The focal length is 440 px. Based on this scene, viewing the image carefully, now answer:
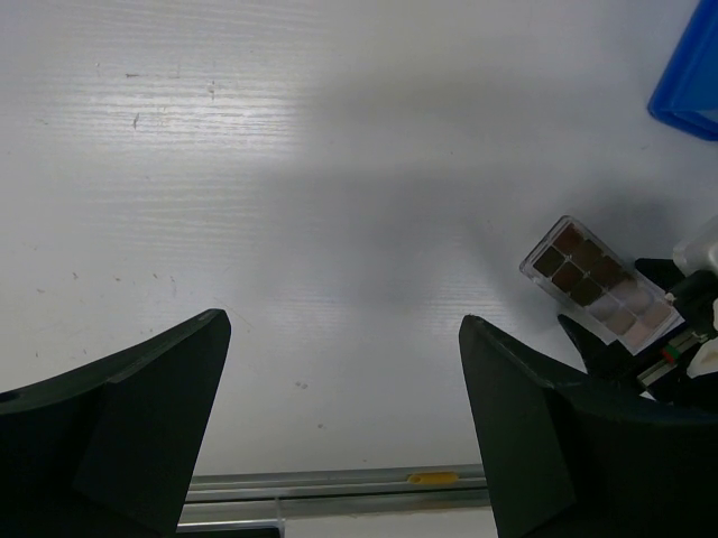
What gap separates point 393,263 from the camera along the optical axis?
0.310 m

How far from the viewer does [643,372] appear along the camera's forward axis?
0.221 m

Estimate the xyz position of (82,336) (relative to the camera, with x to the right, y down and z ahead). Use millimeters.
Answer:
(-193, 45, 305)

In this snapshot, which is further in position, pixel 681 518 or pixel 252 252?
pixel 252 252

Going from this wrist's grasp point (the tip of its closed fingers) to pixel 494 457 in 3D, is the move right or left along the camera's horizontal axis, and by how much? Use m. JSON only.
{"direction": "right", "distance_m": 0.042}

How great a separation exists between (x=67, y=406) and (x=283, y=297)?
0.245 m

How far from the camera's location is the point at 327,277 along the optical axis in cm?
30.8

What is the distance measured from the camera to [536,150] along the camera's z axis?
0.293m

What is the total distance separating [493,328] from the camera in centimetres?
12.7

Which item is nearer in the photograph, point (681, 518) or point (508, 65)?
point (681, 518)

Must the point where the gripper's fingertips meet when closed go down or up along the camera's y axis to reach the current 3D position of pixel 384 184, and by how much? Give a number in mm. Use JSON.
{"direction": "up", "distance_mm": 75}

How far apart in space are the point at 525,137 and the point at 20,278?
0.347 m

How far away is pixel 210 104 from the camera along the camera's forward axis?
10.48 inches

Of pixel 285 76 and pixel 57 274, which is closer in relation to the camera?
pixel 285 76

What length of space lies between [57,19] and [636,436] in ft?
1.060

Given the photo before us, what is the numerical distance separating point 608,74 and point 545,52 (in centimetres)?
4.6

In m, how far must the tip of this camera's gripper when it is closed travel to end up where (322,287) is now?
0.162

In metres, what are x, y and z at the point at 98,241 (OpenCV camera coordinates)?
(-0.170, -0.021, 0.286)

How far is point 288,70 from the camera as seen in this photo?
0.866ft

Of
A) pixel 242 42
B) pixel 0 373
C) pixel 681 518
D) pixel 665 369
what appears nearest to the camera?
pixel 681 518

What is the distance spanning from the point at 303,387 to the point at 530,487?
25.7 centimetres

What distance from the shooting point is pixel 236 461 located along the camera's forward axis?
35.2 centimetres

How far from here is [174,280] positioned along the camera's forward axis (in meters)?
0.299

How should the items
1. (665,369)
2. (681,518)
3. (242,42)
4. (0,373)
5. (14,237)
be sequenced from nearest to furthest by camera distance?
(681,518) → (665,369) → (242,42) → (14,237) → (0,373)

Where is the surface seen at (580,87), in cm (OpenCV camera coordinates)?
(14.4, -12.0, 28.3)

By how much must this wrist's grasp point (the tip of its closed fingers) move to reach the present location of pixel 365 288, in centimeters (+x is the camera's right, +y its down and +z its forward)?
(1.0, -0.6, 16.4)

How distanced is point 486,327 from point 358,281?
186mm
